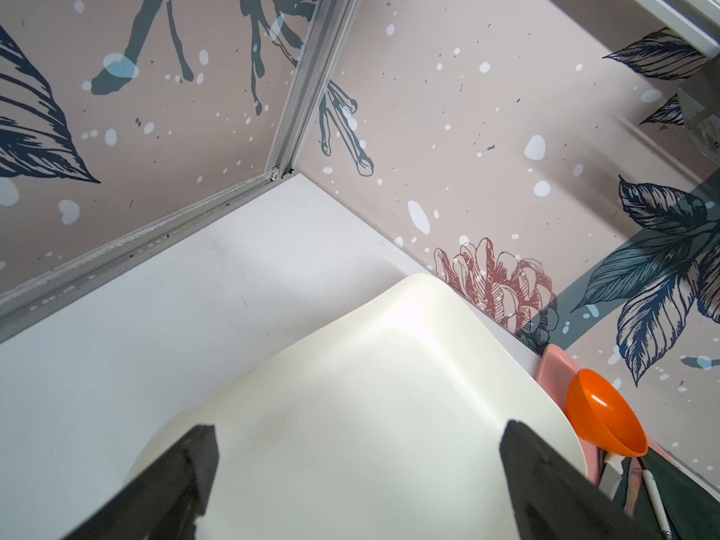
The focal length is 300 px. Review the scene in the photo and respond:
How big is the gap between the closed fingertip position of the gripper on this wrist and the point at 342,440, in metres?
0.21

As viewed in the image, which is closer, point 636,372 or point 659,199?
point 659,199

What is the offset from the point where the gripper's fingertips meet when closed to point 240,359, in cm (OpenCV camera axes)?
(-11.3, 3.1, 19.2)

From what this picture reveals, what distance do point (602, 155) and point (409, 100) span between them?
0.29m

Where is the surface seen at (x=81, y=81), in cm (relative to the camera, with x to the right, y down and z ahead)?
(-21.7, -13.7, 23.1)

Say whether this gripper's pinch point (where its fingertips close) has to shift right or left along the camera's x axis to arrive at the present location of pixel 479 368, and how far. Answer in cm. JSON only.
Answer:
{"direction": "right", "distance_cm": 15.4}

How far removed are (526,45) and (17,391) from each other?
61.5 cm

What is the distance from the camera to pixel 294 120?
0.52 m

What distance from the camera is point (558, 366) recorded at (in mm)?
545

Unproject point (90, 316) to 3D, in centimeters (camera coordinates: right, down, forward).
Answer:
(-22.3, 3.6, 25.0)

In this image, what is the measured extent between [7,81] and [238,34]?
0.21 meters

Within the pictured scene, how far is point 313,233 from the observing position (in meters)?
0.46

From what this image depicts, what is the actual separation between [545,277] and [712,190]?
0.758 feet

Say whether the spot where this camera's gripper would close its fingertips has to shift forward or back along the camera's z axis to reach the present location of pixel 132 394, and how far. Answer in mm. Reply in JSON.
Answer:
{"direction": "forward", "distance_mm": 136}

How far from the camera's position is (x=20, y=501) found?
0.18 meters

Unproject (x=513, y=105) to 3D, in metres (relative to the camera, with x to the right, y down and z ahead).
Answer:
(0.225, -0.227, 0.442)

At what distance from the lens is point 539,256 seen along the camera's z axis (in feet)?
1.74

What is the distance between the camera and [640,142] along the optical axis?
0.41 m

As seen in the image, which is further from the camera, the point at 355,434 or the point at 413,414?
the point at 413,414

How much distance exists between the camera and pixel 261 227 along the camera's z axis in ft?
1.35

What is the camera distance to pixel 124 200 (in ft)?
1.09

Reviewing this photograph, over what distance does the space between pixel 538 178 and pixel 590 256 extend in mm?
156

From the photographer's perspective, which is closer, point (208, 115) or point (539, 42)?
point (208, 115)

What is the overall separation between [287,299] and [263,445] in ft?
0.49

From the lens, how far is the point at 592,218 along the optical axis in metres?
0.48

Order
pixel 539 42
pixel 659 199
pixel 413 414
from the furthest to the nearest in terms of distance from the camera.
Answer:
pixel 659 199
pixel 539 42
pixel 413 414

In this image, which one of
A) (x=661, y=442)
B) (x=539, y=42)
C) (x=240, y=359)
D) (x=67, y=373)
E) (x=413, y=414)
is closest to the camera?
(x=67, y=373)
